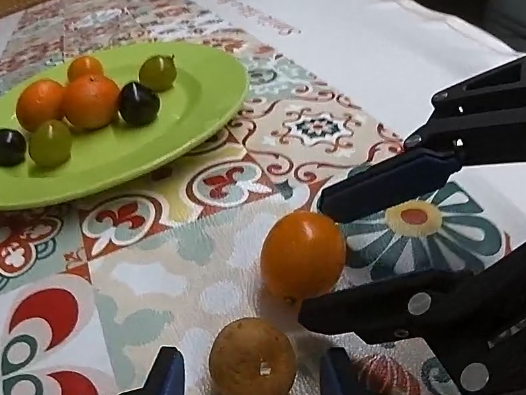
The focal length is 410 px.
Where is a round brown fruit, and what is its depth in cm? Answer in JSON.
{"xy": [250, 358], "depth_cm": 11.8}
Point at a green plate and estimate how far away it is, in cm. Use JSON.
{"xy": [206, 95], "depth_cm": 25.1}
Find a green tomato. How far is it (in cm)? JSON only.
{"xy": [51, 143], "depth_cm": 21.1}
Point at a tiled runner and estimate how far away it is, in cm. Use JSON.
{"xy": [51, 311], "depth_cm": 16.0}
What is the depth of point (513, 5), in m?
1.002
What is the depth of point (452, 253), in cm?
16.9
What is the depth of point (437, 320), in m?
0.094
